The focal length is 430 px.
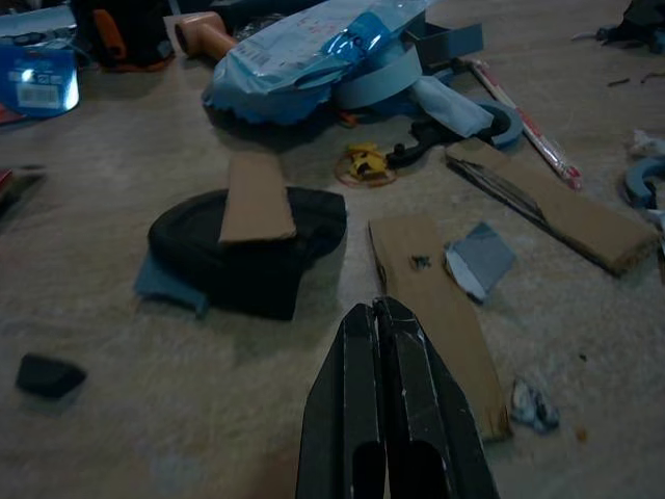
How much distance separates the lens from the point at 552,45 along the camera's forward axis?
47.1 cm

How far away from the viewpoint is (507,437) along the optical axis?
18.9 centimetres

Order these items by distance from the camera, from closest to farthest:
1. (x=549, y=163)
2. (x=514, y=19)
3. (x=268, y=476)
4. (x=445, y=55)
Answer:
(x=268, y=476)
(x=549, y=163)
(x=445, y=55)
(x=514, y=19)

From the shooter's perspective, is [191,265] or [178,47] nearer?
[191,265]

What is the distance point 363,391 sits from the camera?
76 mm

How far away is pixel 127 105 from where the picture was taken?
441mm

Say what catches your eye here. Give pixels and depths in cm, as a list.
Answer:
- black pouch [244,248]: 23.1 cm

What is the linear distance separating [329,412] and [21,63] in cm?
52.8

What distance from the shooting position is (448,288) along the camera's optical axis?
0.787 ft

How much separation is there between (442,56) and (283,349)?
1.085 ft

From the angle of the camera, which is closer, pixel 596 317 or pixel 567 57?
pixel 596 317

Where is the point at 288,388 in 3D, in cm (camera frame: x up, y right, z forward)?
(-6.8, -2.6, 21.2)

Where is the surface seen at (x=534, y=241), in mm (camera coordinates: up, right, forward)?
(6, 121, 270)

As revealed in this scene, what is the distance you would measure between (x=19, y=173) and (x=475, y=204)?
0.378 metres

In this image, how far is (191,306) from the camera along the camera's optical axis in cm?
25.2

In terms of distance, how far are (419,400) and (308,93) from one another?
292 mm

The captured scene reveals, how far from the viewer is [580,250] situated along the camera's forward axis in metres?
0.260

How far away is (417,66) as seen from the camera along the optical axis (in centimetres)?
36.5
